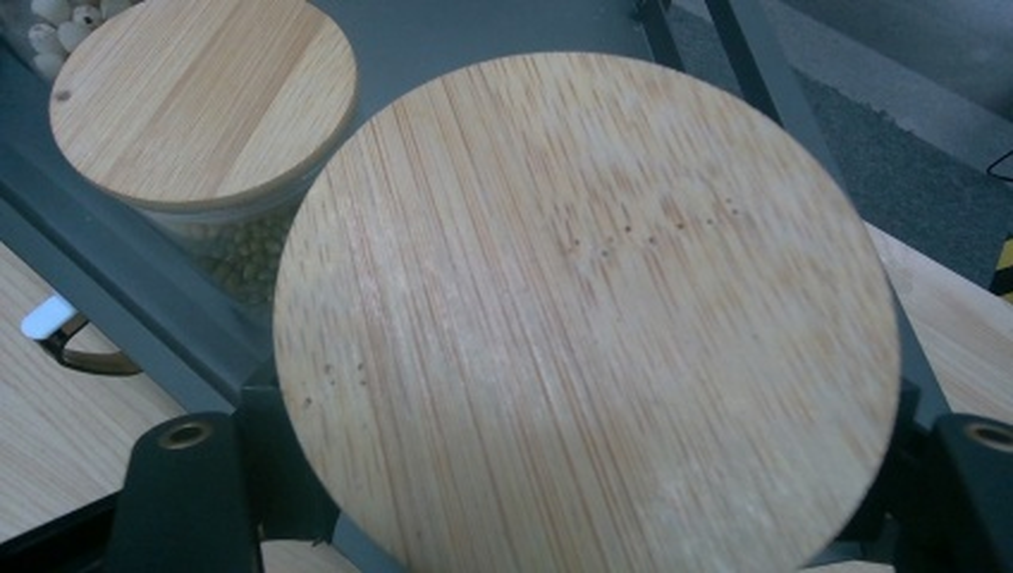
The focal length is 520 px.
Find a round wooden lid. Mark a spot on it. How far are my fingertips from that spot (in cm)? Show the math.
Where the fingertips would meet: pixel (547, 316), depth ≈ 11.2 cm
Round wooden lid: pixel (588, 356), depth ≈ 6.1 cm
Forward = object depth - fingertip depth = 6.1 - 11.2 = -5.1 cm
Right of the fingertips ≈ 0.1 cm
Down from the fingertips ≈ 0.2 cm
Total distance = √(forward² + right² + down²) = √((-5.1)² + 0.1² + 0.2²) = 5.1 cm
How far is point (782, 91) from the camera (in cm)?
16.3
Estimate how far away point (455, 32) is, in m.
0.250
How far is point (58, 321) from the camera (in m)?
0.197
